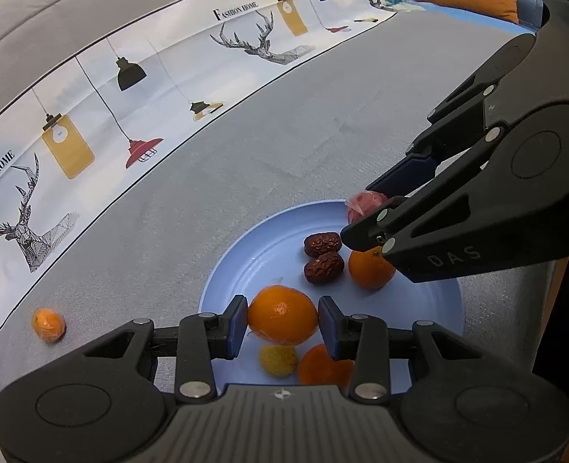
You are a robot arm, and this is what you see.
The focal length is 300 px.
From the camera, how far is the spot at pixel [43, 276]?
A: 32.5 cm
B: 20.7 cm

A

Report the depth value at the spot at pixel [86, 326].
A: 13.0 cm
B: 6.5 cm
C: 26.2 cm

C

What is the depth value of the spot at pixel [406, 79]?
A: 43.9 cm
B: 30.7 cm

A

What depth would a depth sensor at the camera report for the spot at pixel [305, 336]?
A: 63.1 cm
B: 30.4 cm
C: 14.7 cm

C

